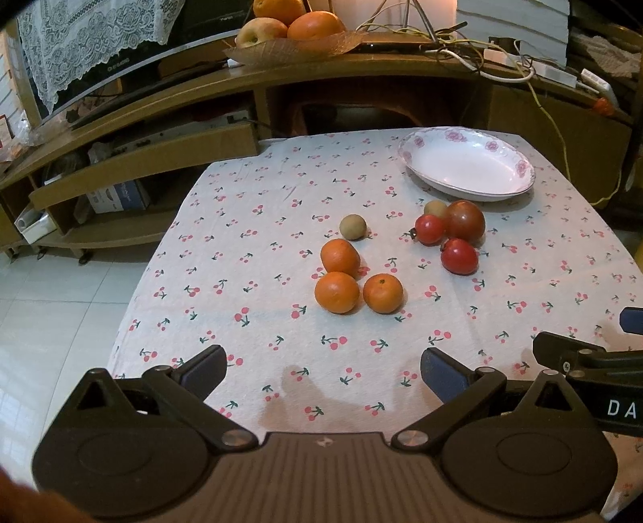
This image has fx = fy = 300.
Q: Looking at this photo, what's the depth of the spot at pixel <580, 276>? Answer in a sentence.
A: The depth of the spot at pixel <580, 276> is 21.7 centimetres.
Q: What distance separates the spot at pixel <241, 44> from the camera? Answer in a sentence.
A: In this image, the depth of the spot at pixel <241, 44> is roughly 33.8 centimetres.
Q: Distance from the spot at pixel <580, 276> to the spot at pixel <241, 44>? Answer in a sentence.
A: The segment joining the spot at pixel <241, 44> and the spot at pixel <580, 276> has a length of 53.3 centimetres.
